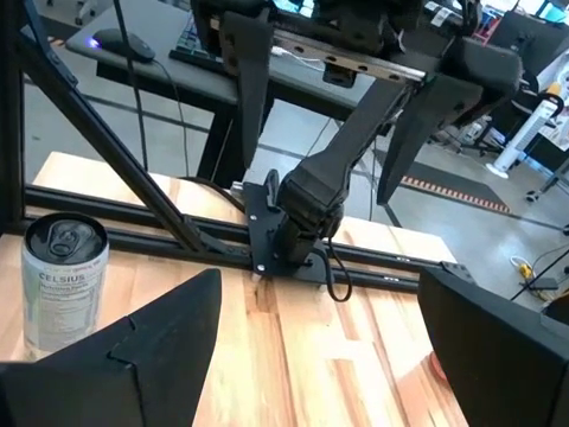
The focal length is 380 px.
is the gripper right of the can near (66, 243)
yes

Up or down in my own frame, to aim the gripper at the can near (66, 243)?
down

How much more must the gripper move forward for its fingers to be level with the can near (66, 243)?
~15.5 cm

